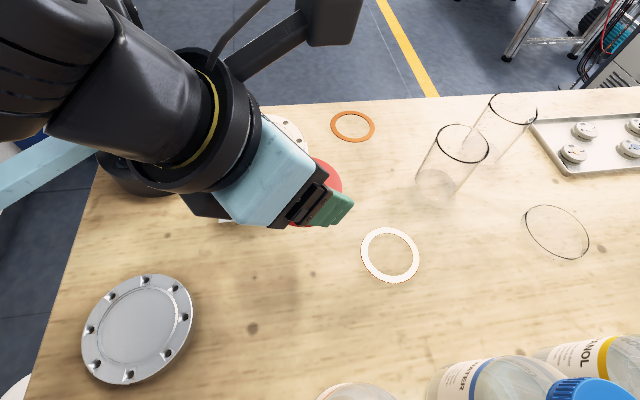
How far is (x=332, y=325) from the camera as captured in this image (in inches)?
13.76

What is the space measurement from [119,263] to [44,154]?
6.18 inches

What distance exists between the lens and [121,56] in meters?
0.09

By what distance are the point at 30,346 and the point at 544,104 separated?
1.78 m

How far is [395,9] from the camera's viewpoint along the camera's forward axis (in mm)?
2676

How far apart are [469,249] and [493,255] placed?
0.110 ft

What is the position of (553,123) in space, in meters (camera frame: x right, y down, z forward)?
(0.453, -0.148, 0.565)

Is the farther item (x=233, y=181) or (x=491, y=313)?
(x=491, y=313)

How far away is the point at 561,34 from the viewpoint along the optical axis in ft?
8.53

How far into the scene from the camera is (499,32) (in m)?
2.56

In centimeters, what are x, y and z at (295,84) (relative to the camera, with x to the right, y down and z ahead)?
(-16.9, -79.6, 201.0)

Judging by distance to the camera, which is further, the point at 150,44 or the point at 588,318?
the point at 588,318

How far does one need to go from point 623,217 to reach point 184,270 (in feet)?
2.17

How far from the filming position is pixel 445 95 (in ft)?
6.69

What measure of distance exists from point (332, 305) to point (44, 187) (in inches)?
70.32

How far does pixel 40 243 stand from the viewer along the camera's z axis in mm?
1305

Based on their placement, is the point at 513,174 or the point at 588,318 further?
the point at 513,174

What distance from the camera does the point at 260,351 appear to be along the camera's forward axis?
13.01 inches

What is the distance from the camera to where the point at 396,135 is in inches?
20.80

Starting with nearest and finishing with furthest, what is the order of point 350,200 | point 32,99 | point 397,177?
1. point 32,99
2. point 350,200
3. point 397,177

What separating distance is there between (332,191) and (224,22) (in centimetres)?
274.4

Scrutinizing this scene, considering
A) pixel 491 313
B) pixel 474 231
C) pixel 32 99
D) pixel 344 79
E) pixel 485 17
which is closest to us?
pixel 32 99

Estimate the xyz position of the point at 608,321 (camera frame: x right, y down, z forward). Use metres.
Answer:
(0.367, 0.154, 0.371)
